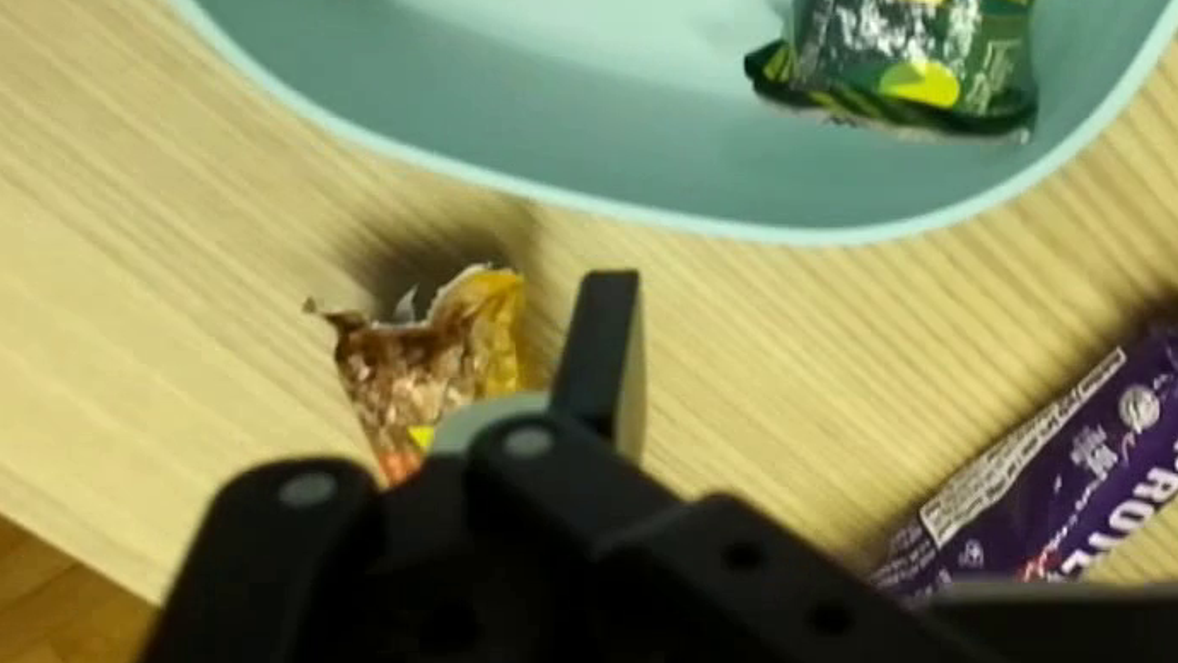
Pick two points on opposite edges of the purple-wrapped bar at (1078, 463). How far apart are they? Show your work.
Actual span ≈ 3.3 cm
Opposite edges: (1040, 415), (1133, 533)
Span in pixels = √((1133 − 1040)² + (533 − 415)²) = 150 px
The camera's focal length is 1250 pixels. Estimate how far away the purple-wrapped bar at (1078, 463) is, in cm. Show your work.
Distance = focal length × actual span / span in pixels = 1250 × 3.3 / 150 = 27.5 cm
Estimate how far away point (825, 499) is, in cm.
32.1
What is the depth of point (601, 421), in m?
0.120
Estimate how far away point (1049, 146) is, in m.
0.230
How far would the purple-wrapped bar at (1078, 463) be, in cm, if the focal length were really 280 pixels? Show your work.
Distance = focal length × actual span / span in pixels = 280 × 3.3 / 150 = 6.2 cm
